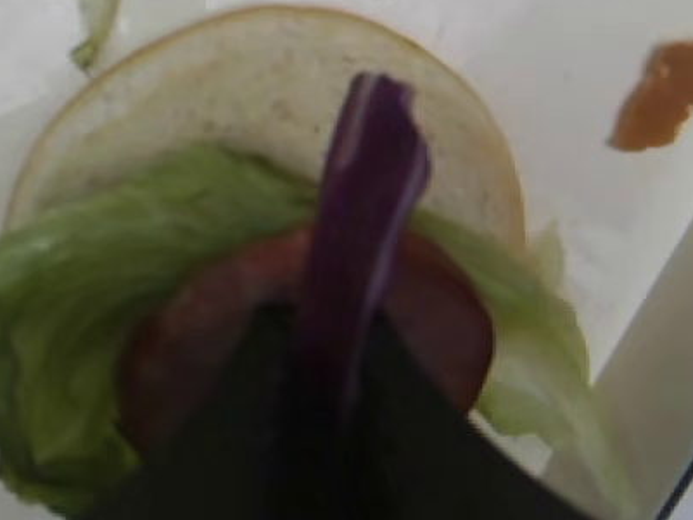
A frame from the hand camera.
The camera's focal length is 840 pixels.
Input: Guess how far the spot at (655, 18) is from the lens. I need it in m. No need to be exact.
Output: 0.16 m or so.
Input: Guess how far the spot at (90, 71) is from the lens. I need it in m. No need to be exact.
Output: Looks like 0.14 m.
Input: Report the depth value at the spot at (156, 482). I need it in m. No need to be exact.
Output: The camera is 0.08 m from the spot at (156, 482).
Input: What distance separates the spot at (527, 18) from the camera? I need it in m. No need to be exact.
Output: Approximately 0.15 m.
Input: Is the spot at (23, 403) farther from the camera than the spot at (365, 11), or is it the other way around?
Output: It would be the spot at (365, 11).
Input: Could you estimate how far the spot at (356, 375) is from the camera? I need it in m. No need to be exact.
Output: Its depth is about 0.10 m.
